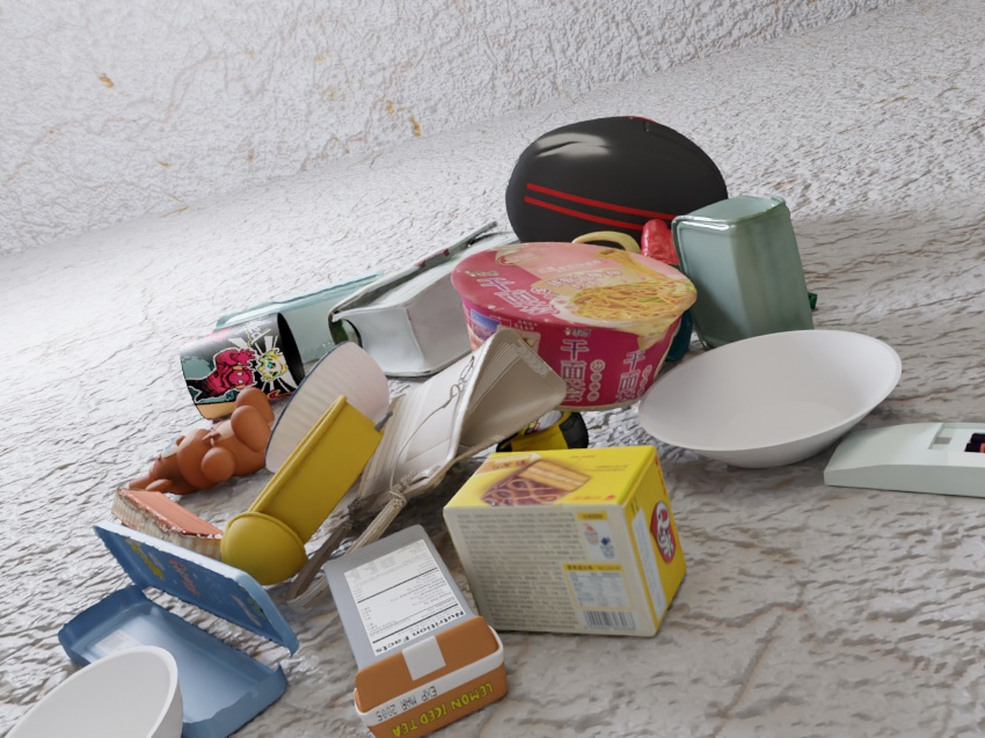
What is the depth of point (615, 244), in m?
0.909
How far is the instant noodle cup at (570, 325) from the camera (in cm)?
78.6
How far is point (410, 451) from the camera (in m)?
0.668
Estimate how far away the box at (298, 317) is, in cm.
115.3
